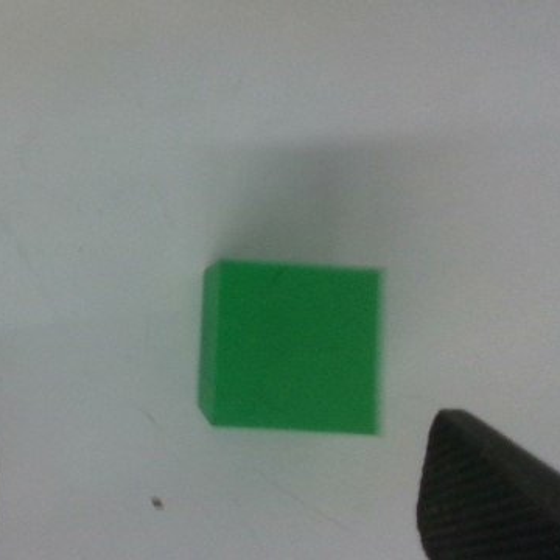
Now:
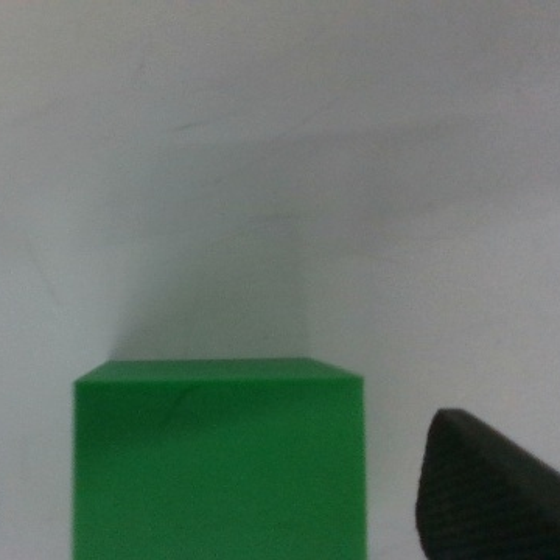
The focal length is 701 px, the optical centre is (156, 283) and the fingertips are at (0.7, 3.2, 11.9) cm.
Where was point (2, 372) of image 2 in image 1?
[137, 272]
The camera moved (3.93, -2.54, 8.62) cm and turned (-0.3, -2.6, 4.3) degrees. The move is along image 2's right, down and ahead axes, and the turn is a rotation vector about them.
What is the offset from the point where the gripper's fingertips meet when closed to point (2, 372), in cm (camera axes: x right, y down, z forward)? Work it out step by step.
In image 1: (137, 272)
Lens distortion: small
With the camera's turn undone = (137, 272) rotated by (0.3, 2.6, -4.3) degrees = (168, 269)
Disparity in x = 168 - 2 = 166 px
Pixels from centre = 168 - 156 = 12 px
Depth = (focal length * move right - pixels from centre * move ahead) / disparity = (701 * 3.93 - 12 * 8.62) / 166 = (2754.93 - 103.44) / 166 = 2651.49 / 166 = 16.0 cm
Right of the camera = (x - centre x) * depth / focal length = (2 - 156) * 16.0 / 701 = -3.5 cm
Down from the camera = (y - centre y) * depth / focal length = (372 - 283) * 16.0 / 701 = 2.0 cm
From the fingertips = (right, down, depth) - fingertips = (-3.5, 2.0, 16.0) - (0.7, 3.2, 11.9) = (-4.2, -1.2, 4.1) cm
Between the fingers? no
